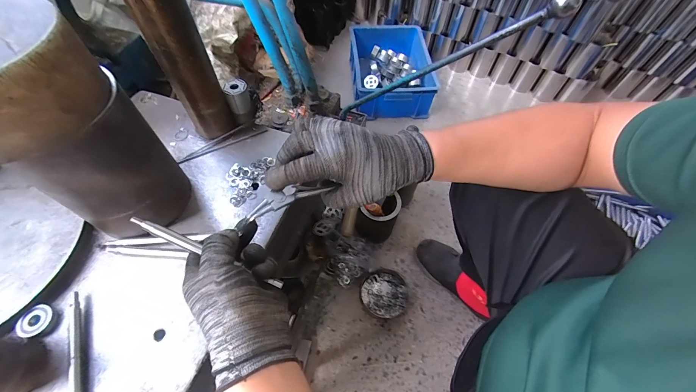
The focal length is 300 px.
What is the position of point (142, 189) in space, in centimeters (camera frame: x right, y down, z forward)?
(-24.6, -0.8, 36.2)

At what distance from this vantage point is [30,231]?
1.311 feet

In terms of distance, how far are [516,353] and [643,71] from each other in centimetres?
142.7

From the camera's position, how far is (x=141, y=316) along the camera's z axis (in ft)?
1.205

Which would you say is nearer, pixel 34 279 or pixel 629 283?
pixel 629 283

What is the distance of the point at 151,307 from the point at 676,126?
58.3 centimetres

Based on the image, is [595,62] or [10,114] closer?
[10,114]

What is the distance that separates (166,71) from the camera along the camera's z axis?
41.5 cm

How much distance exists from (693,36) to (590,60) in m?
0.299

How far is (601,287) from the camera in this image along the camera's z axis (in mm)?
308

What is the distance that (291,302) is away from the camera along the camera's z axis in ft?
2.392

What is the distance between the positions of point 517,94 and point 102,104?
4.555 feet

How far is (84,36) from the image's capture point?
64.6 centimetres

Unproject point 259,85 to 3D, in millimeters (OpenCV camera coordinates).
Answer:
(-215, -269, 736)

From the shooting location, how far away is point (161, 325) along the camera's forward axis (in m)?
0.362

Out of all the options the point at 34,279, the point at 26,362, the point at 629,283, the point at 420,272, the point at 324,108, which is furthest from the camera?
the point at 420,272

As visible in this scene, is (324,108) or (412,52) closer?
(324,108)

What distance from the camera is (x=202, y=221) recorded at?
1.431 ft

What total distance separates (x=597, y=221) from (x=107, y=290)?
0.706 metres

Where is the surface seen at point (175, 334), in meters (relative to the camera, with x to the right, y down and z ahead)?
(-0.204, 0.164, 0.358)

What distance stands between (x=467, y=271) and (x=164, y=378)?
0.613 metres

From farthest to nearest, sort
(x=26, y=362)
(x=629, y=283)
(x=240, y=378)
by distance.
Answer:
(x=26, y=362)
(x=629, y=283)
(x=240, y=378)

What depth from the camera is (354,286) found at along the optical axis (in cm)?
82.0
